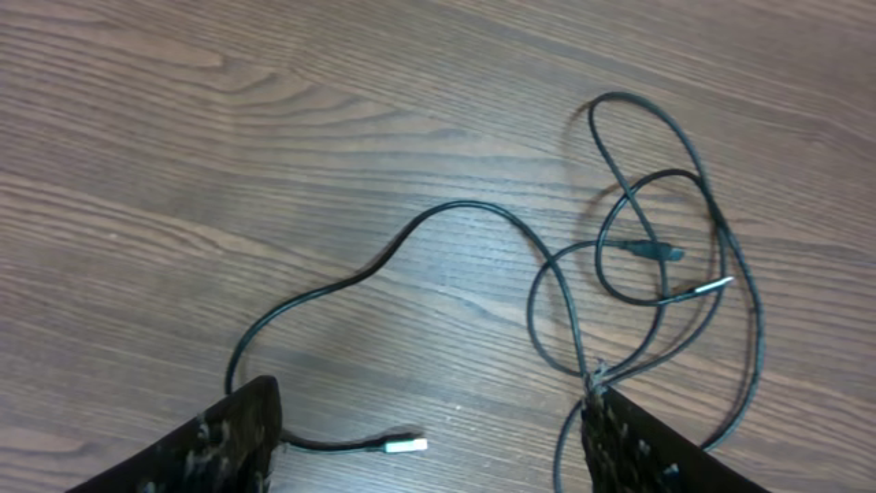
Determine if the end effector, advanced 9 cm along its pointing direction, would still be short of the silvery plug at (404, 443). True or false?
true
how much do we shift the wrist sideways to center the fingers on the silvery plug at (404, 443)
Looks like 2.5 cm to the left.
